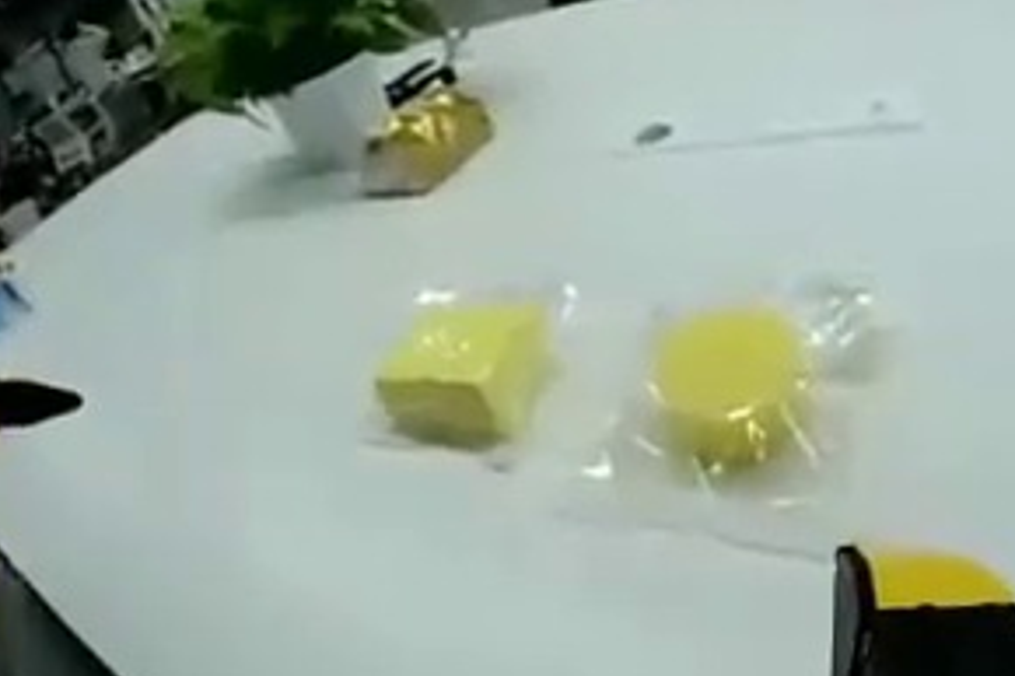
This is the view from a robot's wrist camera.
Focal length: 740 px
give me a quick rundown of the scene A white table holds two yellow blocks in clear plastic wrapping, one boxy and one round. Behind them are a green plant in a white pot and a shiny gold packet. The image is a bit blurry, with dark clutter in the top left background.
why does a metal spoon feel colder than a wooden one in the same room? Metal conducts heat away from your hand faster than wood does.
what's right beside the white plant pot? A shiny gold-coloured packet is sitting next to the pot.
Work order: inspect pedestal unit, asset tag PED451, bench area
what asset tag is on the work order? The asset tag is PED451.
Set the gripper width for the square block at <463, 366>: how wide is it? It measures about 10 centimeters.
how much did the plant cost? can't tell from a photo
